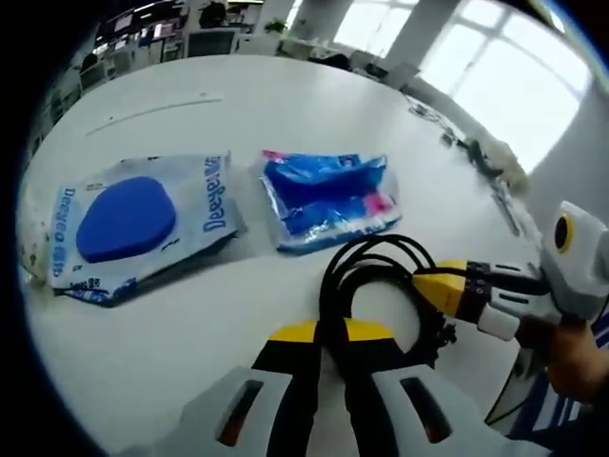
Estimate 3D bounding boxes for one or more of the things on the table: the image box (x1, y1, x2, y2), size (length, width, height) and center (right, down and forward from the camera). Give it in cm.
1. blue plastic package: [260, 150, 402, 254], [15.4, 10.0, 3.9], [3.6, -4.3, 18.3] cm

